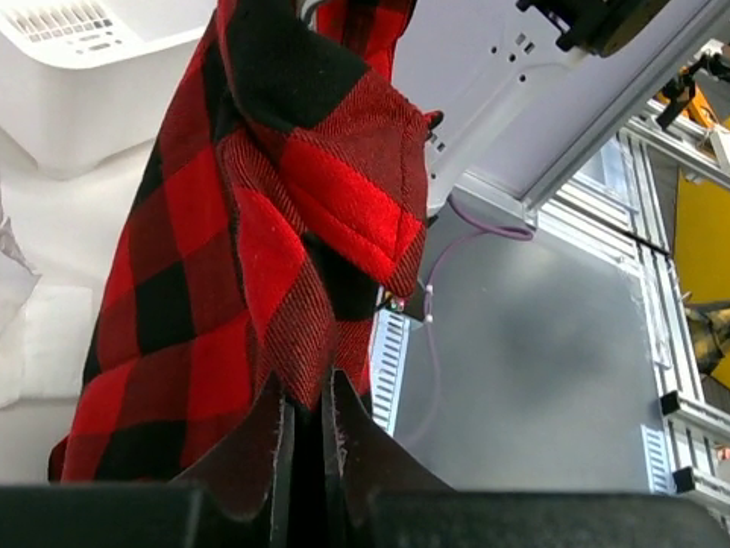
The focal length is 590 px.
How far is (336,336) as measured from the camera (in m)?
0.131

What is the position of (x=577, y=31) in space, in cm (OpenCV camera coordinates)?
(16.0, -18.3, 46.6)

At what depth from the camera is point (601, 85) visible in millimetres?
810

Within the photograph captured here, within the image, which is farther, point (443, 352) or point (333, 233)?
point (443, 352)

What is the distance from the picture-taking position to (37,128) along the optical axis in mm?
534

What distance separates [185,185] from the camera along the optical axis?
0.196m

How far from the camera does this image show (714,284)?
2411 mm

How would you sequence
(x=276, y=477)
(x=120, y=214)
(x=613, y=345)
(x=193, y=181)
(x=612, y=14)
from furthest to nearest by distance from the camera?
(x=613, y=345), (x=120, y=214), (x=612, y=14), (x=193, y=181), (x=276, y=477)

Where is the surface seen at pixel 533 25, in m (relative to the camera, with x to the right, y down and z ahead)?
(0.131, -0.195, 0.483)

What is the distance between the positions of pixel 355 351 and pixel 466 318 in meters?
0.620

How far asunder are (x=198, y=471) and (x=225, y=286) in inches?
4.13

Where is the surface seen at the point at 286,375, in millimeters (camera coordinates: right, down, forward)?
(-16, 21, 119)

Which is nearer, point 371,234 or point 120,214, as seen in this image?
point 371,234

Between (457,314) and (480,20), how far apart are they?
37.5cm

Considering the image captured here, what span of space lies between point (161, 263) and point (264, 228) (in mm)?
85

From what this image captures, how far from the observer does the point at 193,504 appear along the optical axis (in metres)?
0.035

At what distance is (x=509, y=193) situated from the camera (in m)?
0.947

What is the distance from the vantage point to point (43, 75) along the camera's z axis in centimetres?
47.1

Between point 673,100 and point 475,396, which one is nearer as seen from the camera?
point 475,396

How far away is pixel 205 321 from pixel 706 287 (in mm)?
2650

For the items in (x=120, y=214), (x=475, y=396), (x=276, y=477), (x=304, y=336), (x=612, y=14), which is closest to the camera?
(x=276, y=477)

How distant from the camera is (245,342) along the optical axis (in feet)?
0.550

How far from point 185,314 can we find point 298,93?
87mm
